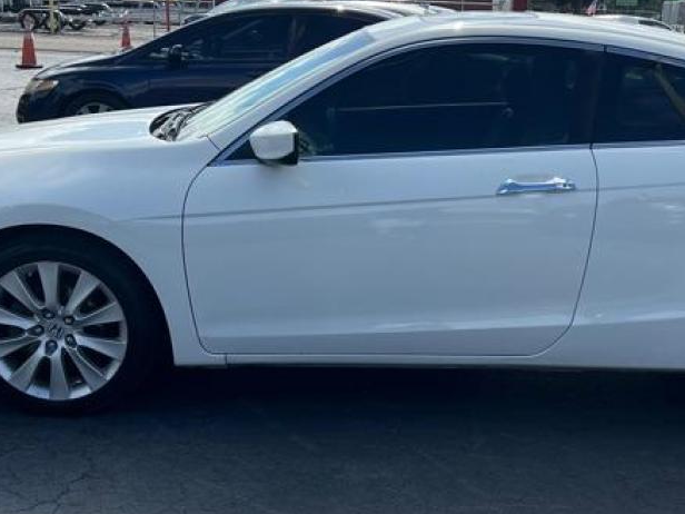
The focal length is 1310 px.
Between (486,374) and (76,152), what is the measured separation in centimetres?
209

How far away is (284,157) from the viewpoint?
497cm

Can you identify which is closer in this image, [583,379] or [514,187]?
[514,187]

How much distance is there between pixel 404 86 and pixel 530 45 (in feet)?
1.75

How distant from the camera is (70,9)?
4420cm

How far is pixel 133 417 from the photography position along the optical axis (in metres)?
5.36

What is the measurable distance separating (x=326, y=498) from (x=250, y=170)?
133cm

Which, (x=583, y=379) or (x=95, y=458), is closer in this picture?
(x=95, y=458)

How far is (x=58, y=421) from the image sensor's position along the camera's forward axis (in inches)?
209

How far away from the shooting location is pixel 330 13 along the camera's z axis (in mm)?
11563

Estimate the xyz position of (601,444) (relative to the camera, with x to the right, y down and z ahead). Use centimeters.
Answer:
(103, 74, 511)

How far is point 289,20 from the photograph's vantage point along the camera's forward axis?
1167cm

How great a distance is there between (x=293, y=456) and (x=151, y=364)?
73 centimetres

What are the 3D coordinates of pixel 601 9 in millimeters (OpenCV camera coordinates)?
(13755, -13147, 69219)

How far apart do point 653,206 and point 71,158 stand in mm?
2280

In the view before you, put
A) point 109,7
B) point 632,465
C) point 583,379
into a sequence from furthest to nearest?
point 109,7 → point 583,379 → point 632,465

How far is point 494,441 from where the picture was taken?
5.14 meters

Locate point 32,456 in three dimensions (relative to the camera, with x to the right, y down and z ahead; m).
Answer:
(-1.15, 0.75, 4.96)

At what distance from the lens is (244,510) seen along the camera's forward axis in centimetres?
447

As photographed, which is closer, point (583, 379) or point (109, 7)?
point (583, 379)

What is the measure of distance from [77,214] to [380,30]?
4.94 ft

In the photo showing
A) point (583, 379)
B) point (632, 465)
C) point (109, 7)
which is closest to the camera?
point (632, 465)

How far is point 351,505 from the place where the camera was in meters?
4.51
